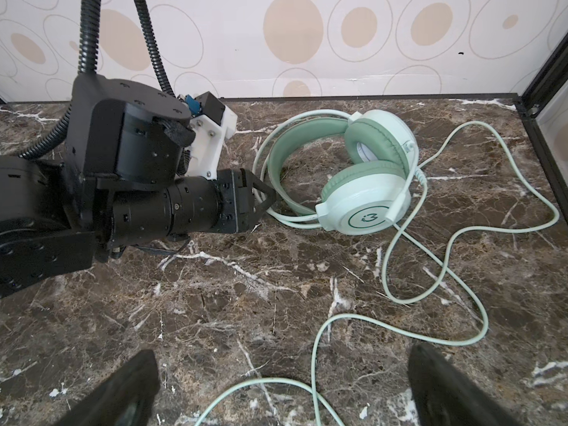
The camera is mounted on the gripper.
1. Nudging the earcup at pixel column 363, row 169 sideways with fingers on its left side in the camera's view: toward the gripper or away from the gripper?
away from the gripper
2. Were the earcup moved across to the gripper's other side, would it appear right of the gripper in the image?
no
